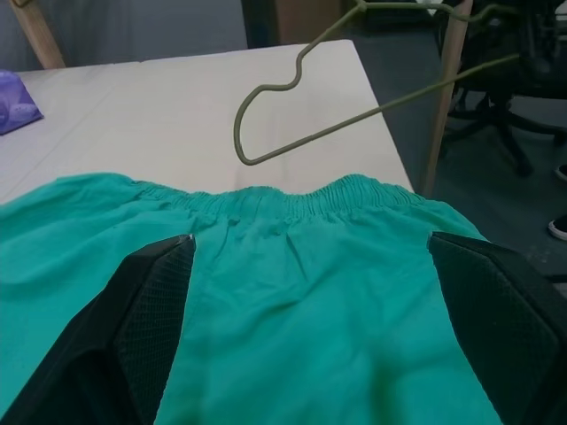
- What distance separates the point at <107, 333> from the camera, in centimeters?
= 6.0
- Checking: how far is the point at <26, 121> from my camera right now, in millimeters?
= 464
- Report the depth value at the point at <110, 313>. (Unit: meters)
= 0.064
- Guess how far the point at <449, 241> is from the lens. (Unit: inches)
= 3.8
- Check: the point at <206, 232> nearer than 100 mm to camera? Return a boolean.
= false
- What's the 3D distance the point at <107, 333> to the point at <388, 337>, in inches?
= 5.0
